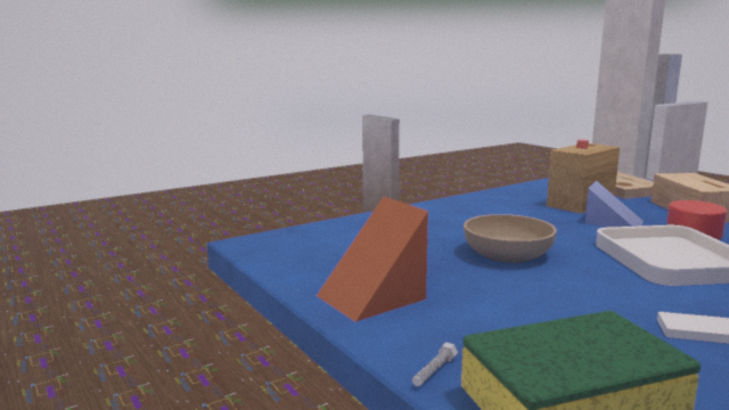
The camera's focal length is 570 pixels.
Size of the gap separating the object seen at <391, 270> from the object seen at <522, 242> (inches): 3 inches
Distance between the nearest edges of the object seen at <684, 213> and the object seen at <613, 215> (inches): 1 inch
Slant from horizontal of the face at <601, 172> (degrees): 90 deg
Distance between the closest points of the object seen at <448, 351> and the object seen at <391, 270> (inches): 3 inches
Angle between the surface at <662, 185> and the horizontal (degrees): 89 deg
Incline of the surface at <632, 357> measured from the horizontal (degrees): 0 deg
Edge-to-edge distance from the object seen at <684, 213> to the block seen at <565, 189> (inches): 4 inches
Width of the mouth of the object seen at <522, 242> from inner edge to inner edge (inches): 3 inches
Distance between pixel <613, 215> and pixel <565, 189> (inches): 3 inches
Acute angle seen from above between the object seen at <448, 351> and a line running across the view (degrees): 55 deg
